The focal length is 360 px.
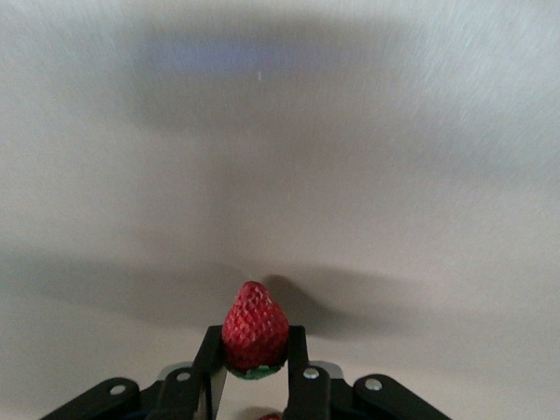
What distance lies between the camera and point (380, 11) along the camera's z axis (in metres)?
0.11

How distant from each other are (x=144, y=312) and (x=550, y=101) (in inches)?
7.34

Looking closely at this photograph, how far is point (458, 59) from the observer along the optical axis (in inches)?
4.47

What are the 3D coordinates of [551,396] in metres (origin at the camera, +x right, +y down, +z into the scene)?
(0.120, 0.083, 0.157)

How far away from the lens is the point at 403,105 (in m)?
0.12

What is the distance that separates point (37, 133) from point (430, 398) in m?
0.21

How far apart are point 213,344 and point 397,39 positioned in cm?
12.7

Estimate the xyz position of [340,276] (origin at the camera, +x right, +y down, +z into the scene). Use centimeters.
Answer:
(2.5, 2.8, 15.1)

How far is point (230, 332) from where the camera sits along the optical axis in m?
0.14

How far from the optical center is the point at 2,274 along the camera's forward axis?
18.4cm

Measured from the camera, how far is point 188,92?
132 mm

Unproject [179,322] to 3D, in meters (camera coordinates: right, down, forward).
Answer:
(-0.049, 0.055, 0.176)

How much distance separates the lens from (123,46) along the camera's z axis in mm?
129

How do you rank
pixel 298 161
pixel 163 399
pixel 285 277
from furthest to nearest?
pixel 285 277, pixel 298 161, pixel 163 399

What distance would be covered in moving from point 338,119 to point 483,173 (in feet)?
0.18

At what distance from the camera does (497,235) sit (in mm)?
134

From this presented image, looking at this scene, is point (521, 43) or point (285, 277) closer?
point (521, 43)

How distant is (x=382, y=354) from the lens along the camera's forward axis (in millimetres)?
164

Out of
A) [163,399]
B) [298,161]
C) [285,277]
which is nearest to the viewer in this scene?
[163,399]

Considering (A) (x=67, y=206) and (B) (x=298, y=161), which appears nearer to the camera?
(B) (x=298, y=161)

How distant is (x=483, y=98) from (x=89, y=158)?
14.9 centimetres

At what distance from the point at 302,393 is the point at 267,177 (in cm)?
7.6

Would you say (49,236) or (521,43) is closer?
(521,43)
